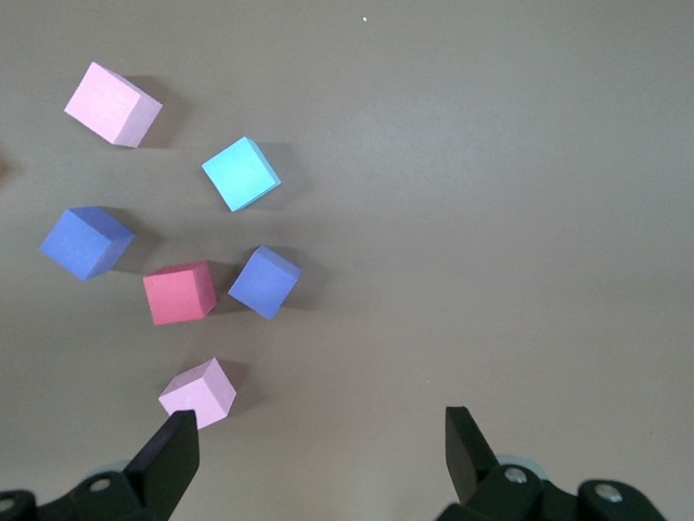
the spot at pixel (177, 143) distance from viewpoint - 51.2 cm
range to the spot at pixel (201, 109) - 50.5 cm
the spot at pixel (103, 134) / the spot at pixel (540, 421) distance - 67.0 cm
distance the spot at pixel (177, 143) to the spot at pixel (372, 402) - 42.4 cm
